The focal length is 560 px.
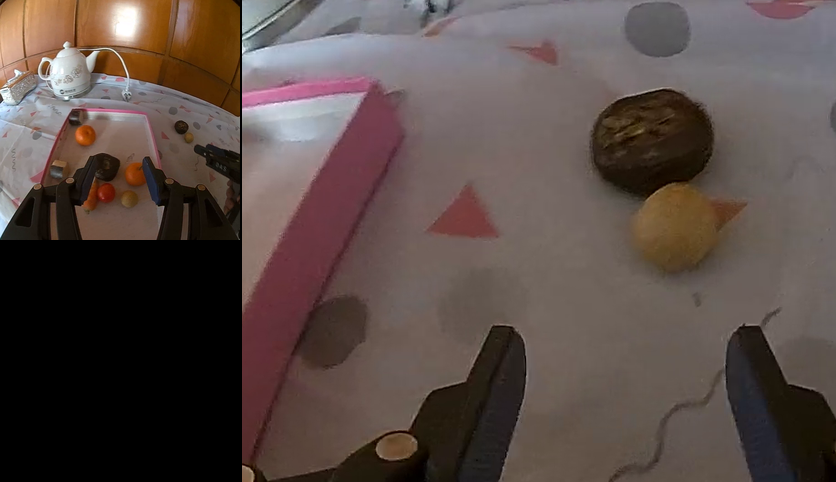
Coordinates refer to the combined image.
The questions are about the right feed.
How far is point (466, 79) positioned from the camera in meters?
0.250

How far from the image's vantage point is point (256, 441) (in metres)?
0.164

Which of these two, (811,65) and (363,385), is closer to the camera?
(363,385)

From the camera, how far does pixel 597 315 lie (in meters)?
0.171

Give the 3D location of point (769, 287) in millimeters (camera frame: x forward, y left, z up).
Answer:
(162, -71, -15)

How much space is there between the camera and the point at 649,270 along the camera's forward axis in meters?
0.176

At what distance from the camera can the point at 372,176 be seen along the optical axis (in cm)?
22.2

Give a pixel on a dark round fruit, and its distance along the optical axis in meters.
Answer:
[653,143], 0.183 meters

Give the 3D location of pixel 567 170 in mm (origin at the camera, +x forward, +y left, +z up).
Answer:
(208, -11, 26)

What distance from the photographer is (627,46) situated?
239mm

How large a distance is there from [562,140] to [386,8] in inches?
8.05

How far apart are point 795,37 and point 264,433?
0.253 m

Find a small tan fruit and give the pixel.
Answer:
(675, 226)

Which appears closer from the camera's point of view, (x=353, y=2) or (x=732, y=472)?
(x=732, y=472)

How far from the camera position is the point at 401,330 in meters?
0.182

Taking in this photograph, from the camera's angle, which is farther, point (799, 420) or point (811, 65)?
point (811, 65)

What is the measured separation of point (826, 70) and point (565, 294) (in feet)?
0.465

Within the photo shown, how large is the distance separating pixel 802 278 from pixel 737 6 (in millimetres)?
124

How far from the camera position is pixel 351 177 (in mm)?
209
